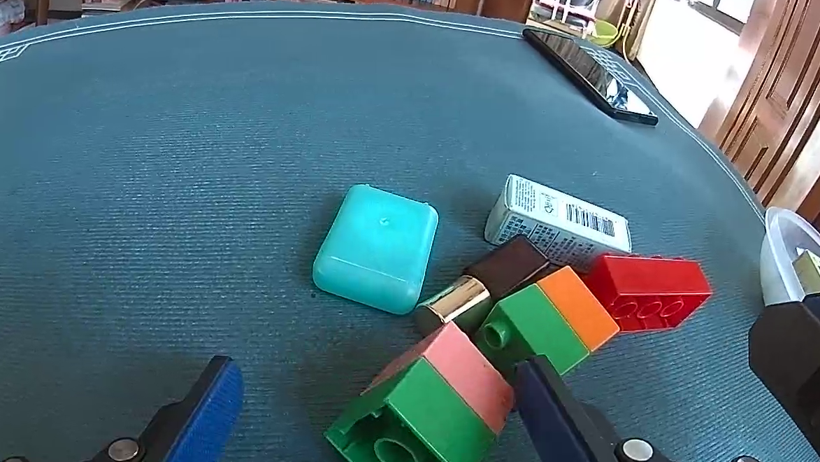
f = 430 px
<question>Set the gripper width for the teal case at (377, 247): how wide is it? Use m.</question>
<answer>Roughly 0.038 m.</answer>
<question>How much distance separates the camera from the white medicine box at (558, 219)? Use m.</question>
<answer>Roughly 0.171 m from the viewpoint.</answer>
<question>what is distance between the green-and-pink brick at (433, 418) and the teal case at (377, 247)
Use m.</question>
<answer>approx 0.072 m</answer>
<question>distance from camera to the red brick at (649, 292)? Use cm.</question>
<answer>It's roughly 14.6 cm from the lens.</answer>
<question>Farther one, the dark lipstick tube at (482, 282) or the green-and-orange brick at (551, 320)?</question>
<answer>That's the dark lipstick tube.</answer>
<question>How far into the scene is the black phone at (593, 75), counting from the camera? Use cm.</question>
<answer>It's roughly 35.7 cm from the lens.</answer>
